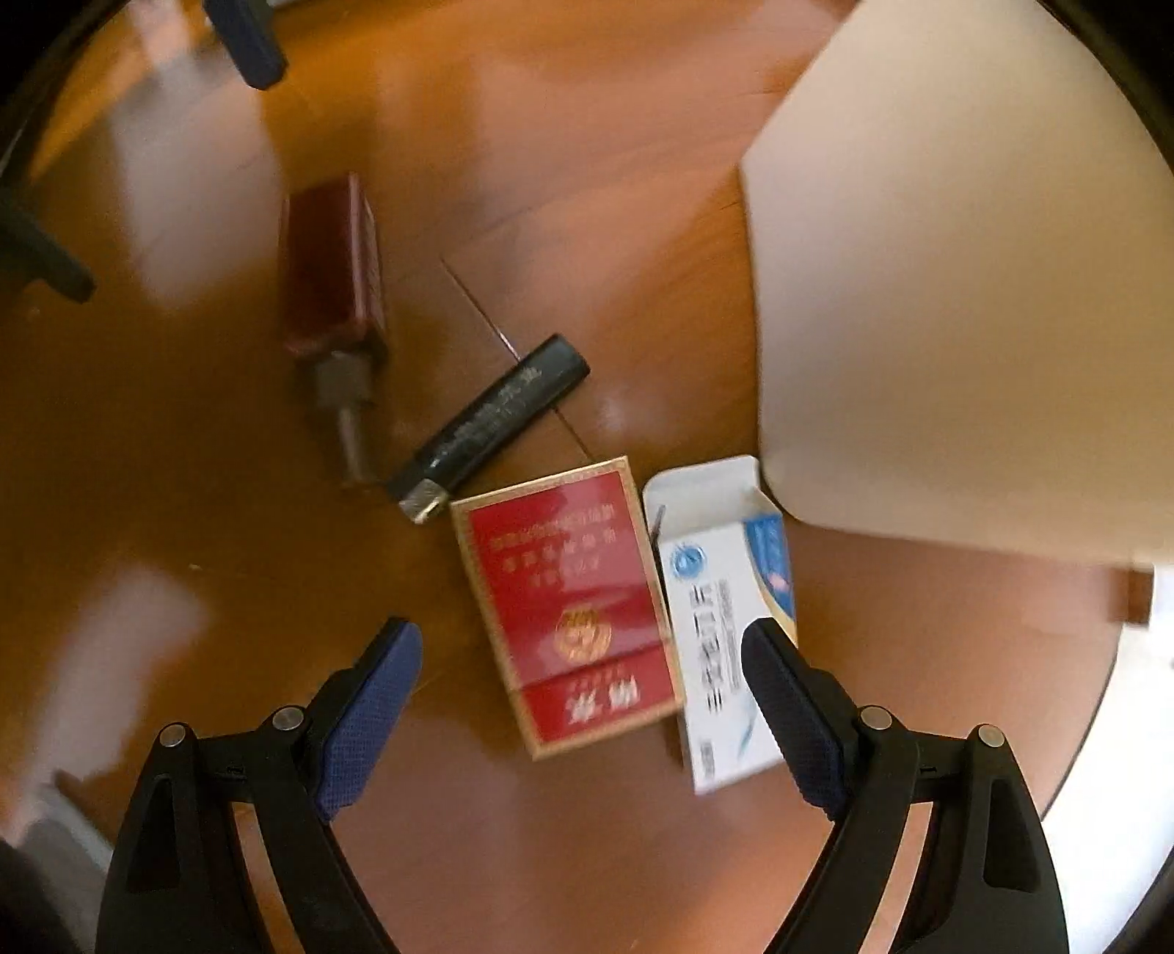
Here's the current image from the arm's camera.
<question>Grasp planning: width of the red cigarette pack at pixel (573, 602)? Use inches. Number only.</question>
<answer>2.5</answer>
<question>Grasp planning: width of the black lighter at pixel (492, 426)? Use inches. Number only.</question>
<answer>0.8</answer>
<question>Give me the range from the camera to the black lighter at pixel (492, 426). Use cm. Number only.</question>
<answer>15.6</answer>
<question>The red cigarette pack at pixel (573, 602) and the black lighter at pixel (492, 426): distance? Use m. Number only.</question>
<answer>0.068</answer>
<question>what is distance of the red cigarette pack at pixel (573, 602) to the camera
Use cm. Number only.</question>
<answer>15.6</answer>
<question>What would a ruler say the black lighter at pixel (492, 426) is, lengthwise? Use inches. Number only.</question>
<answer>3.4</answer>
